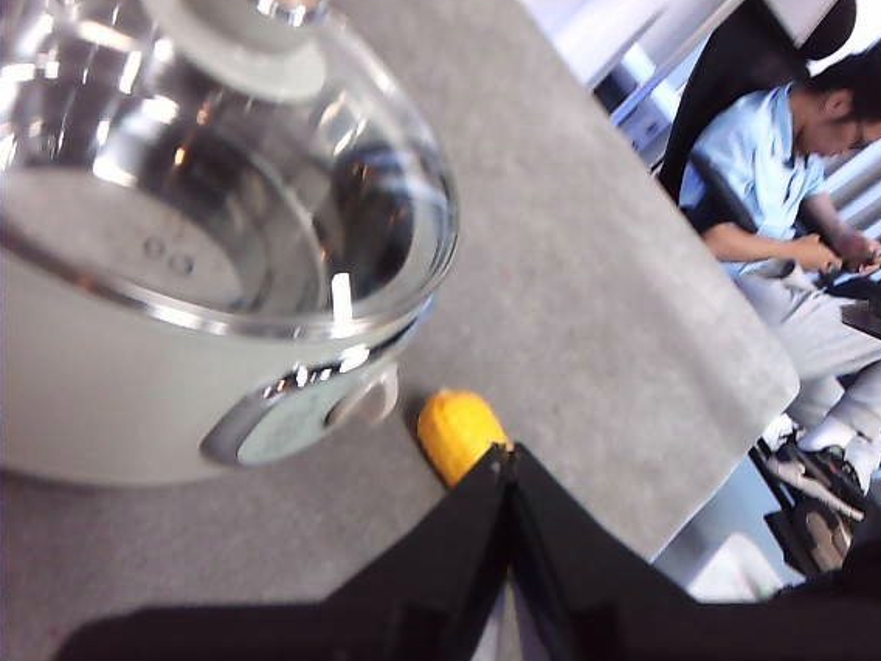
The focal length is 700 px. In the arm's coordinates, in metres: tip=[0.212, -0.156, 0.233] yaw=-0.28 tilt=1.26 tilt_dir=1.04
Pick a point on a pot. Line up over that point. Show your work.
Pot: at (107, 402)
Spot straight below the gripper: below the image
Offset right in the image ~ -0.064 m
Offset up in the image ~ 0.075 m
Image right, in the arm's axes = (cos(yaw), sin(yaw)) = (cos(-0.28), sin(-0.28)) = (0.961, -0.276)
Image up, in the arm's axes = (-sin(yaw), cos(yaw)) = (0.276, 0.961)
Move = offset right * image right + offset up * image up = -0.064 * (0.961, -0.276) + 0.075 * (0.276, 0.961) = (-0.041, 0.090) m
Goal = tip + move = (0.212, -0.156) + (-0.041, 0.090) = (0.171, -0.066) m
Distance to move = sqrt((-0.041)**2 + 0.090**2) = 0.099 m
Lined up before the move (within 0.02 m)? 0.099 >= 0.02, so no
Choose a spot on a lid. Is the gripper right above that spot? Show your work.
Lid: at (233, 185)
Spot straight below the gripper: below the image
Offset right in the image ~ -0.060 m
Offset up in the image ~ 0.264 m
Image right, in the arm's axes = (cos(yaw), sin(yaw)) = (cos(-0.28), sin(-0.28)) = (0.961, -0.276)
Image up, in the arm's axes = (-sin(yaw), cos(yaw)) = (0.276, 0.961)
Move = offset right * image right + offset up * image up = -0.060 * (0.961, -0.276) + 0.264 * (0.276, 0.961) = (0.015, 0.270) m
Goal = tip + move = (0.212, -0.156) + (0.015, 0.270) = (0.227, 0.114) m
Distance to move = sqrt(0.015**2 + 0.270**2) = 0.270 m
Lined up (within 0.02 m)? 0.270 >= 0.02, so no
